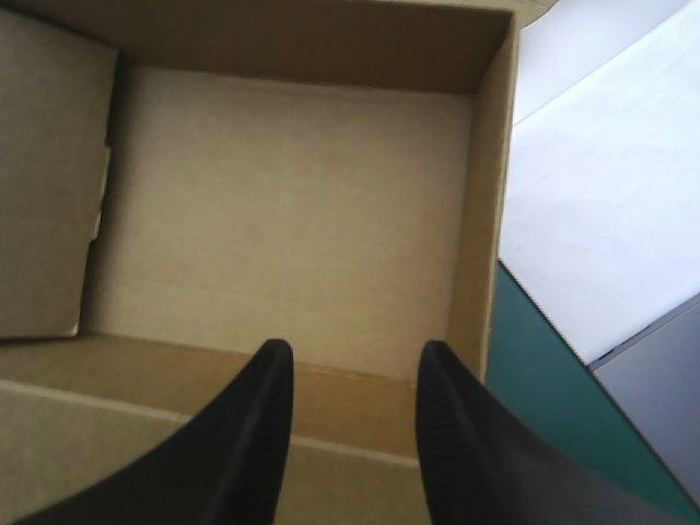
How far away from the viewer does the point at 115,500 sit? 6.2 cm.
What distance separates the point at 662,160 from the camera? 36.5 cm.
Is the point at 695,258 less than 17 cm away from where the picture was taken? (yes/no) No.
